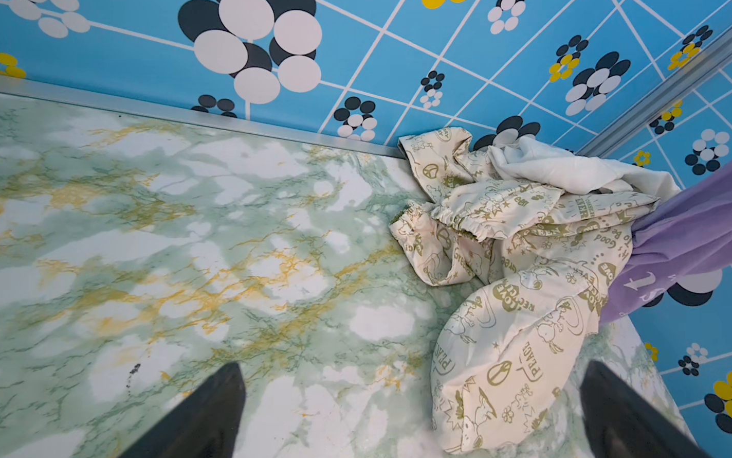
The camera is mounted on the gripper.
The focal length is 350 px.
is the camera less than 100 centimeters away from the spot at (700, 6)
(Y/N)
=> Y
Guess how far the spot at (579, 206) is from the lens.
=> about 38.7 centimeters
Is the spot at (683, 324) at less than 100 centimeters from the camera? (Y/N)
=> Y
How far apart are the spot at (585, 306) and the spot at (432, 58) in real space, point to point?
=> about 35.9 centimeters
